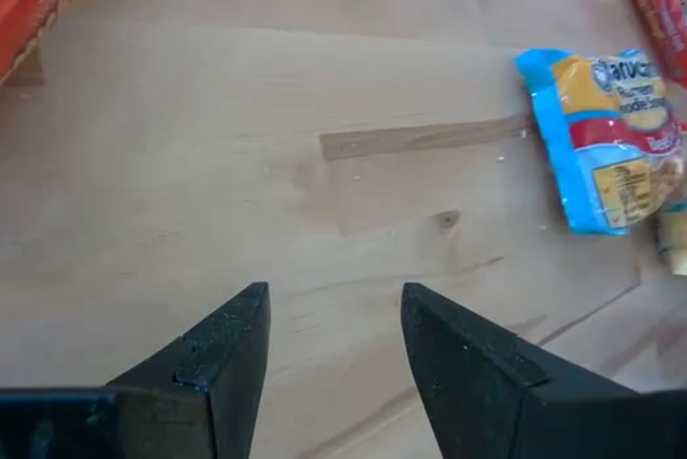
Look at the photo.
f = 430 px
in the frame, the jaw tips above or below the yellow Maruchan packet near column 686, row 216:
below
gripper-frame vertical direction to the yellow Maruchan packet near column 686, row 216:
down
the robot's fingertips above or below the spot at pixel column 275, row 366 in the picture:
above
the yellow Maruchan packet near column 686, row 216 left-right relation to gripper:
right
